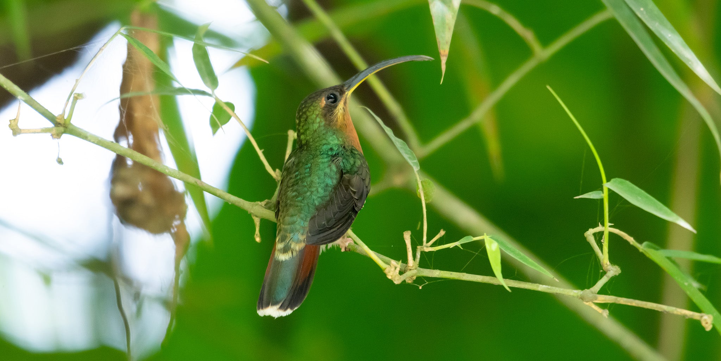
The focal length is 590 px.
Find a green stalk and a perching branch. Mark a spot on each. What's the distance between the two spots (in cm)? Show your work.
Green stalk: at (602, 177), depth ≈ 18.4 cm
Perching branch: at (541, 287), depth ≈ 17.8 cm
Offset across the image ≈ 3.9 cm
Depth offset = 18.4 - 17.8 = 0.6 cm
Straight-line distance = √(offset across the image² + depth offset²) = √(3.9² + 0.6²) = 3.9 cm
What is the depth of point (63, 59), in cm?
26.5
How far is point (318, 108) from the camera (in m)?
0.251
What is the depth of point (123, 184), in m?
0.275
